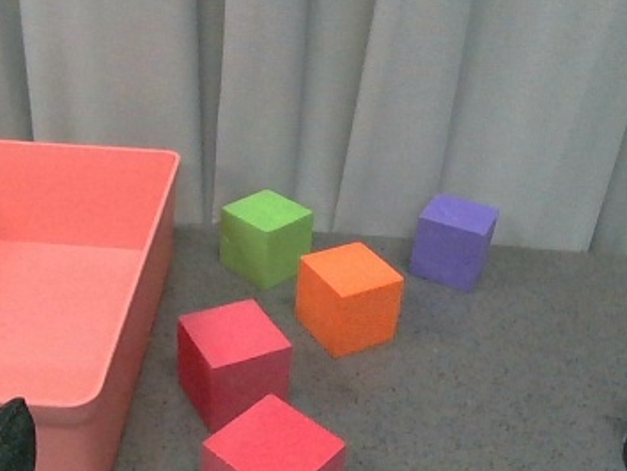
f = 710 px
- dist point column 234, row 41 to point column 218, row 124 (cm): 8.0
- measured depth of point column 218, row 124 (cm): 66.8
- point column 427, row 418 camera range (cm): 50.7
- greater camera distance (point column 4, row 301, point column 215, row 80): point column 215, row 80
- distance from camera to point column 158, row 199 (cm): 64.4
